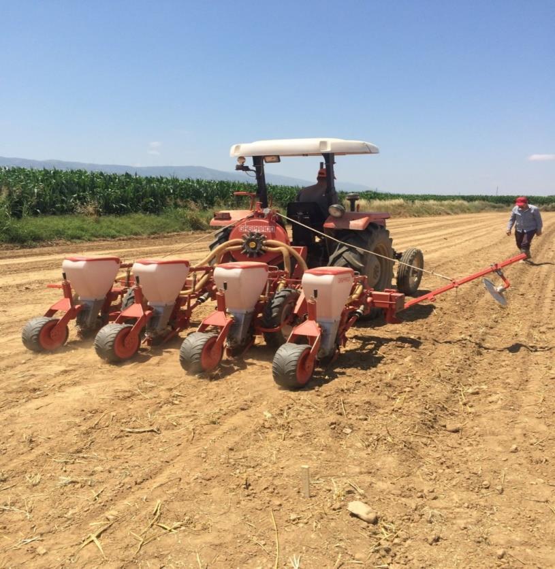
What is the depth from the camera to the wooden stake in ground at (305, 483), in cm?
268.0
